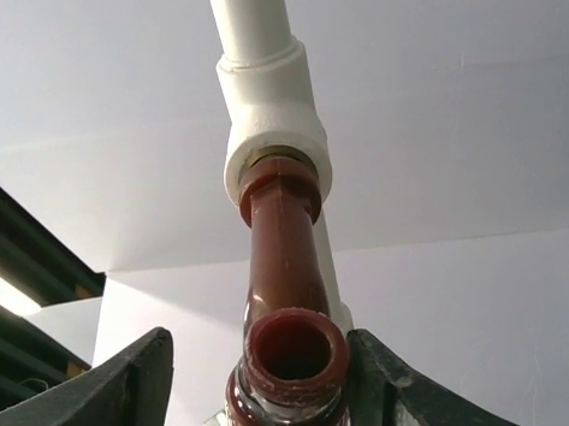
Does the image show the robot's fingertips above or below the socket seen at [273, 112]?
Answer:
below
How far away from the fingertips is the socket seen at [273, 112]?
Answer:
about 0.081 meters
